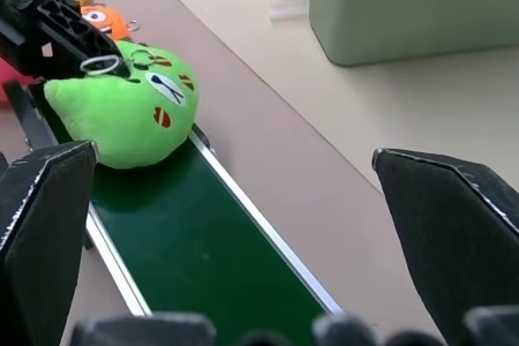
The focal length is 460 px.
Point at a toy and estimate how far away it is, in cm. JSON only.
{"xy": [129, 106], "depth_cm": 28.8}
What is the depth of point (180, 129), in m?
0.311
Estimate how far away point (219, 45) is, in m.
0.484
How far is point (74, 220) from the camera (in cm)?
8.5
